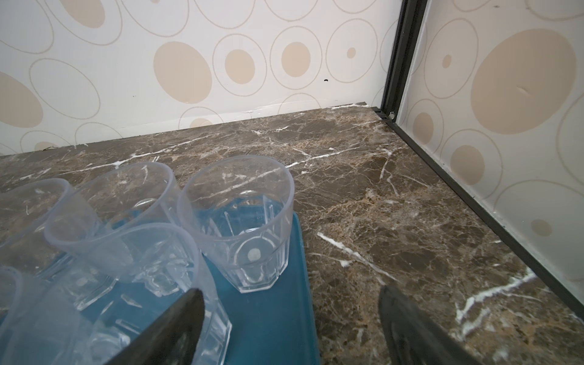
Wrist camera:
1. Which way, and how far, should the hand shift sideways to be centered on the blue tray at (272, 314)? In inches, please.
Close to 0.6 inches to the left.
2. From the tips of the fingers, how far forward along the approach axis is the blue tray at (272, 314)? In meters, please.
Roughly 0.044 meters ahead of the tips.
